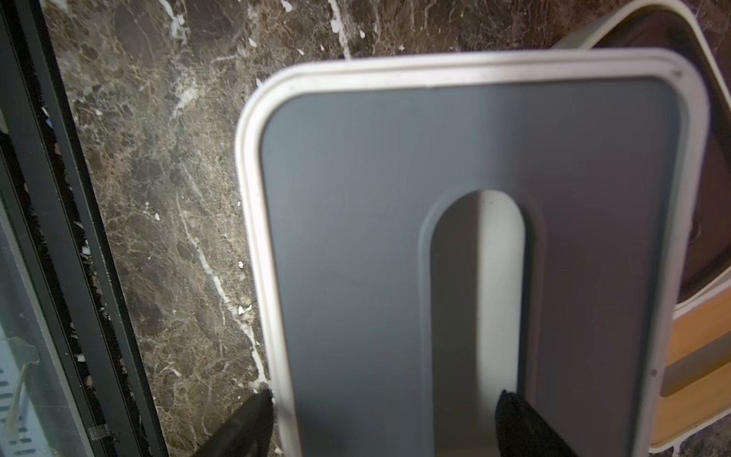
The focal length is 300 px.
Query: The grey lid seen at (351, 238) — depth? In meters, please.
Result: 0.078 m
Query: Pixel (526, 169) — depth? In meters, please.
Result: 0.076 m
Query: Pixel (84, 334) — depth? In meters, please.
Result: 0.268 m
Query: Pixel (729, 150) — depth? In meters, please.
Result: 0.192 m
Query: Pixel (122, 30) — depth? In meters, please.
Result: 0.225 m
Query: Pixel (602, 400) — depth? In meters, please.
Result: 0.092 m
